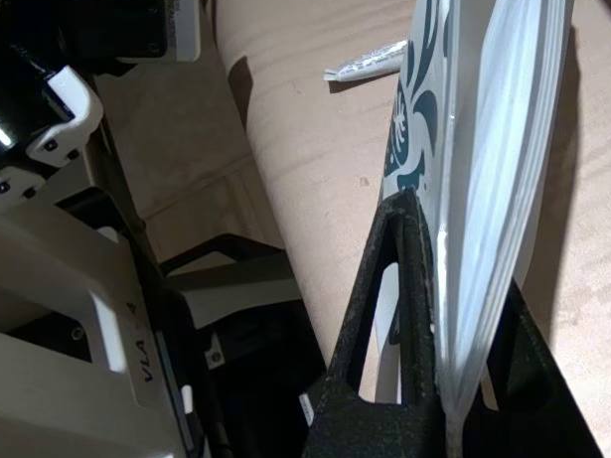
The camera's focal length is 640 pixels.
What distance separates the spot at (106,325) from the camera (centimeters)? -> 42.8 cm
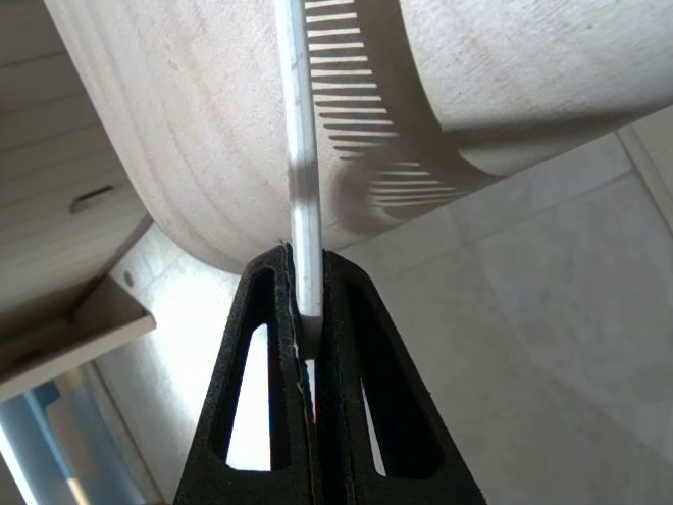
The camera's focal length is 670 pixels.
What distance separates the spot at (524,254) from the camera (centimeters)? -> 107.7 cm
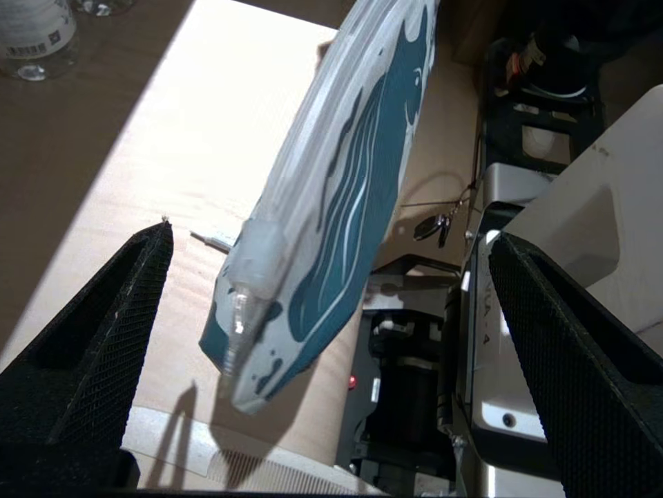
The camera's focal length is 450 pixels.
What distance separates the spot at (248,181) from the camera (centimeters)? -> 33.5 cm
